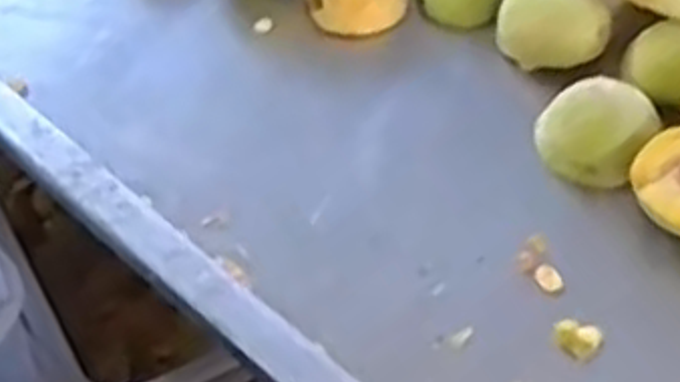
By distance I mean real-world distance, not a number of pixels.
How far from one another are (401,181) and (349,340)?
0.094 metres

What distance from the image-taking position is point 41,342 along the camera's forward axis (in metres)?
0.657

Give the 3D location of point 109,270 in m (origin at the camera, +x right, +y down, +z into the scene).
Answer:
(-0.145, 0.050, 0.785)

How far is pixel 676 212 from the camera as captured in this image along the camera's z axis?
0.566 m

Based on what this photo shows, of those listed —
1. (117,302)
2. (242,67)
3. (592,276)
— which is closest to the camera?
(592,276)

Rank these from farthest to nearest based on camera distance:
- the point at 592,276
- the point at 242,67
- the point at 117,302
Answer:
the point at 117,302 → the point at 242,67 → the point at 592,276

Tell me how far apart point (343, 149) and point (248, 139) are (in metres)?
0.048

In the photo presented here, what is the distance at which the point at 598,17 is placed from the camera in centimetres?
64.0

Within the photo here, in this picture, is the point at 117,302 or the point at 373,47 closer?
the point at 373,47

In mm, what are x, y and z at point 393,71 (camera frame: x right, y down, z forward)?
(29, -65, 664)

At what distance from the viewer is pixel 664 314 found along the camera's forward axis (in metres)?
0.551

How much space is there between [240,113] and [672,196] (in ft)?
0.730

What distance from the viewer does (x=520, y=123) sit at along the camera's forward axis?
633 millimetres

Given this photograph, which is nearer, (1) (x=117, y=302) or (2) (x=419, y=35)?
(2) (x=419, y=35)

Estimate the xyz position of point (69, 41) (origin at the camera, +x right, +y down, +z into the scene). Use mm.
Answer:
(-148, -82, 675)

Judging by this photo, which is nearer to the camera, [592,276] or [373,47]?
[592,276]

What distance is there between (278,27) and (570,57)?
0.532 ft

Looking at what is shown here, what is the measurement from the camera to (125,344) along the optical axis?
772 millimetres

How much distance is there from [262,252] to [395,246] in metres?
0.062

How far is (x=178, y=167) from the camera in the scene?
61.5 cm

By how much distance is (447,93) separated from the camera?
0.644m

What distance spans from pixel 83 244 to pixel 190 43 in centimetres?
19.1

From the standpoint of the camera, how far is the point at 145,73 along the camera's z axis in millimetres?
661
